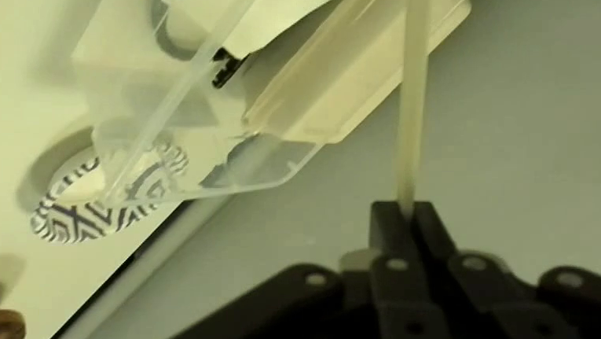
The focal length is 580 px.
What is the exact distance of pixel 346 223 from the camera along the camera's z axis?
0.657 m

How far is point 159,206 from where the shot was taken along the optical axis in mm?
668

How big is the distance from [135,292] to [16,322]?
0.221 metres

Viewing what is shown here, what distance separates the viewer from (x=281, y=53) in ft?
1.650

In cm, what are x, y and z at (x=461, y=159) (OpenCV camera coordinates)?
(16.5, -1.0, 59.2)

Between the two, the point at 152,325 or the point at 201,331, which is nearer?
the point at 201,331

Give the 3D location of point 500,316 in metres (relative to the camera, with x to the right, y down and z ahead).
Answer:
(0.035, 0.026, 0.100)

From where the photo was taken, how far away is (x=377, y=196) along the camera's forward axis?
0.641m

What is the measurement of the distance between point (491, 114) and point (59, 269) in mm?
506

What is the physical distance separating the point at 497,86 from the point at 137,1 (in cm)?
35.9

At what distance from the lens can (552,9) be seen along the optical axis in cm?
55.6

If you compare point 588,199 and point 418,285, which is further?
point 588,199

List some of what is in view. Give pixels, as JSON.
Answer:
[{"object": "spoon", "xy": [416, 52]}]

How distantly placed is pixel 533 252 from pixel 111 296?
1.799 feet

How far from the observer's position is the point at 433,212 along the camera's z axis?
0.512 ft

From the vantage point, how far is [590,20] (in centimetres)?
54.1

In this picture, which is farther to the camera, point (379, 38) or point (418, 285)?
point (379, 38)

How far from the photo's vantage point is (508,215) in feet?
1.861
